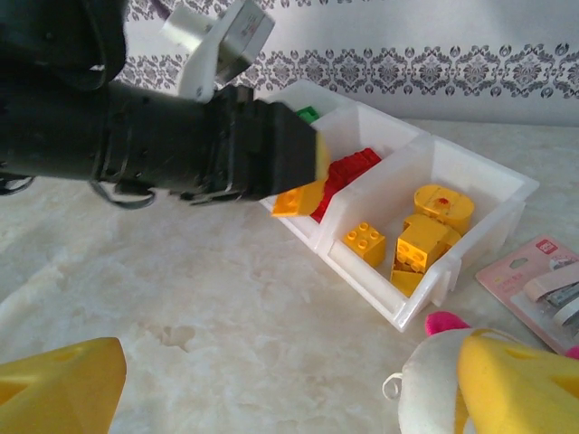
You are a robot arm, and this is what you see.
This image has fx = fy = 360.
**how far do I still have to push forward to be even with the yellow lego at (365, 240)
[A] 5 inches [B] 10 inches [C] 21 inches [D] 45 inches**
[B]

**Which way should I jog the tool to line it up with the yellow lego at (365, 240), left or right?
[A] right [B] left**
[A]

**Say whether the pink packet is left of the gripper.
[A] No [B] Yes**
[A]

**The pink packet: still ahead of the fingertips after they advance 4.9 inches in the direction they face?
[A] No [B] Yes**
[B]

